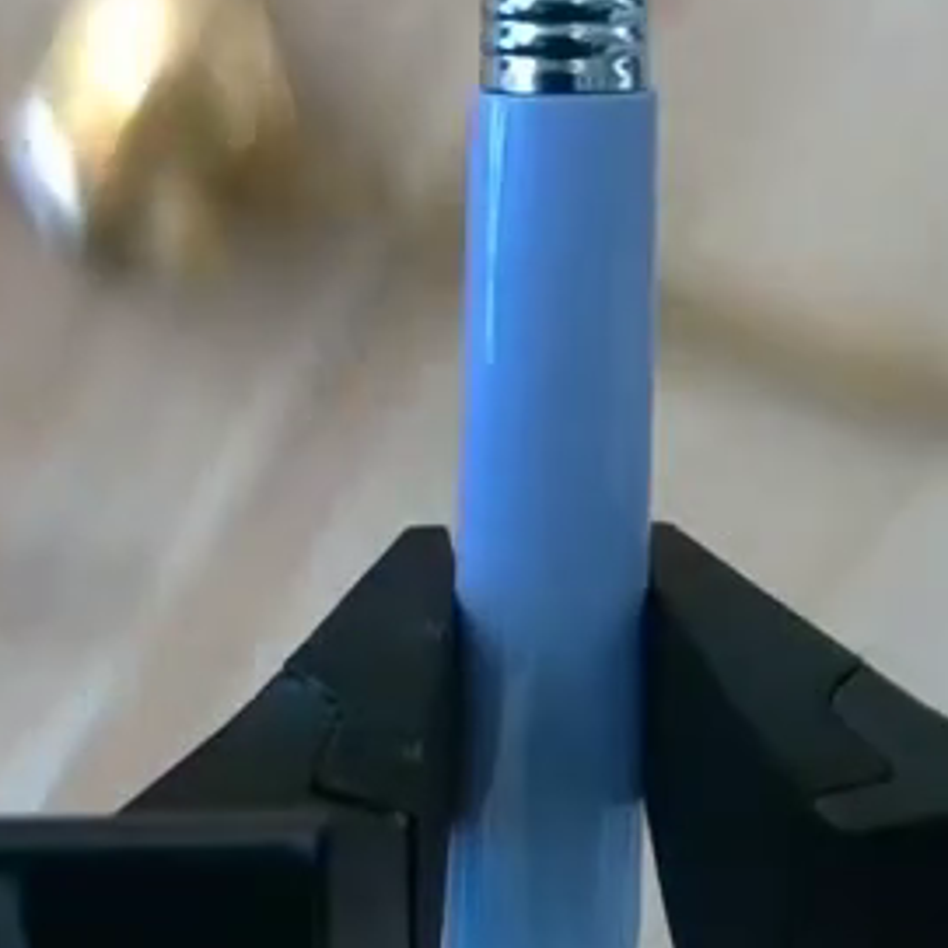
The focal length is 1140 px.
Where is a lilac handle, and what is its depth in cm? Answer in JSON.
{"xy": [557, 302], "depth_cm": 8.0}
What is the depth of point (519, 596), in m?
0.081
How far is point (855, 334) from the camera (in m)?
0.164
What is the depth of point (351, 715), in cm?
6.8
